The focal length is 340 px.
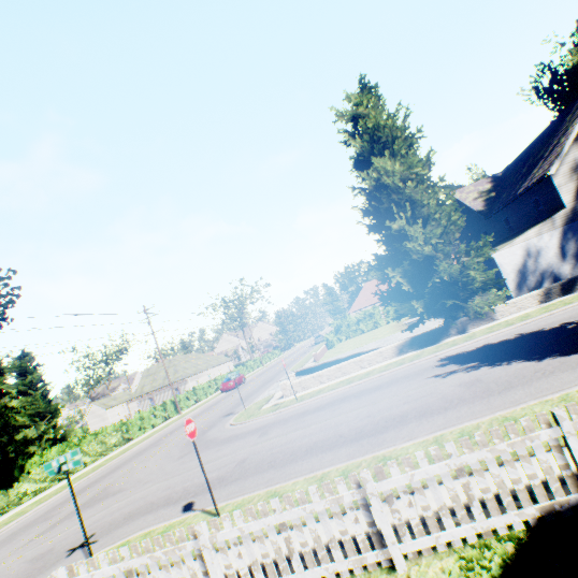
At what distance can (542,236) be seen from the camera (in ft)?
69.5

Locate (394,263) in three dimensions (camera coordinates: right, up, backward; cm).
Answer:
(633, 148, -2038)

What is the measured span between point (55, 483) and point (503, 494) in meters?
26.9

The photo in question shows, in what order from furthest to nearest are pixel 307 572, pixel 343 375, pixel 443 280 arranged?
pixel 343 375 → pixel 443 280 → pixel 307 572

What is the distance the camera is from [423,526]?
481 cm

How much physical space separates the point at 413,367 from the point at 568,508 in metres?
11.6

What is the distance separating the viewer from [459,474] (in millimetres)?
4304

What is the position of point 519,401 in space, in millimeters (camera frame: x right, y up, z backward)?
(5368, -2622, -7812)

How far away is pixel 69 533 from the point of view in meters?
11.2

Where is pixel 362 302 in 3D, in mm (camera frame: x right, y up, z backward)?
(13836, -2601, -63998)

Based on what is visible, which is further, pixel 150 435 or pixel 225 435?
pixel 150 435

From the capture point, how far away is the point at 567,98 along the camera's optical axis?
91.2 feet

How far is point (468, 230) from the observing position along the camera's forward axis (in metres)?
36.8

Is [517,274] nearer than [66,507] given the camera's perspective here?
No

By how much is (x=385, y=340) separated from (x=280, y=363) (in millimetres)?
26515

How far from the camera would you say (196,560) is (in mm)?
6368

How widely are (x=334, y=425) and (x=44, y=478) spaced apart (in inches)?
804

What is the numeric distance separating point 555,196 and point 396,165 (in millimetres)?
11655

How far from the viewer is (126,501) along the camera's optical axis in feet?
40.4

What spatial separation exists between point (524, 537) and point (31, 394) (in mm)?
43321

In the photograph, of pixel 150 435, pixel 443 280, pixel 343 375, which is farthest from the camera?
pixel 150 435

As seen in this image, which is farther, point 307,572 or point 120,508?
point 120,508

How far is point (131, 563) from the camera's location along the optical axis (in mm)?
5075
